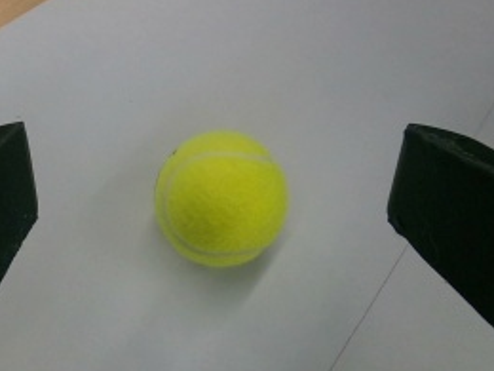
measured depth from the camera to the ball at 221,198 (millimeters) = 179
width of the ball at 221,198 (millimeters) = 63
